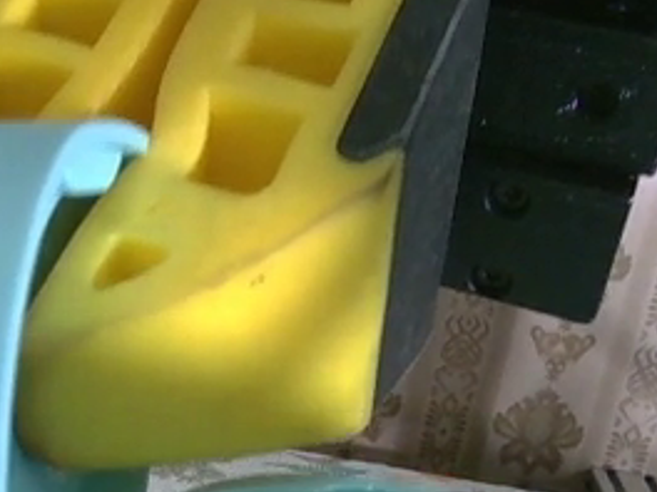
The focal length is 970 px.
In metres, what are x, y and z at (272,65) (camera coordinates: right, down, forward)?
(-0.006, -0.017, 0.097)

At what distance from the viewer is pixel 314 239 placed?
8.2 cm

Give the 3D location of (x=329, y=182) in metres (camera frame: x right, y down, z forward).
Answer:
(0.000, -0.005, 0.084)

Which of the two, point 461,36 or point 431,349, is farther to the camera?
point 431,349

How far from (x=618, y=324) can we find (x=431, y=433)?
6.32 inches

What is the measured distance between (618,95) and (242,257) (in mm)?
71

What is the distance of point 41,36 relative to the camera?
0.099 meters

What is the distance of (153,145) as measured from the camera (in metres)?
0.087

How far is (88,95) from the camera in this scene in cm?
9.2

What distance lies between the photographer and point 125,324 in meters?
0.075

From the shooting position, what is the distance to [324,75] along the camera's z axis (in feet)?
0.313

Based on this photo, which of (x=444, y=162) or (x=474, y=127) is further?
(x=474, y=127)

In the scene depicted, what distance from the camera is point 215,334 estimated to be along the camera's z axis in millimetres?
80

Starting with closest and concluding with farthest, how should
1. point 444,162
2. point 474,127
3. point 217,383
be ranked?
1. point 217,383
2. point 444,162
3. point 474,127

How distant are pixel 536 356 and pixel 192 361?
2.211 ft

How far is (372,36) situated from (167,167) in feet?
0.076

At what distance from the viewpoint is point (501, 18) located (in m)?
0.133

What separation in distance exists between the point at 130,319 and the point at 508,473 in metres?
0.716

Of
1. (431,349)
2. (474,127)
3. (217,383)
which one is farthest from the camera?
(431,349)

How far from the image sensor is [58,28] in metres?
0.103

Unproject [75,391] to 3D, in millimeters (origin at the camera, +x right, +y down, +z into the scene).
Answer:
(-20, 11, 74)
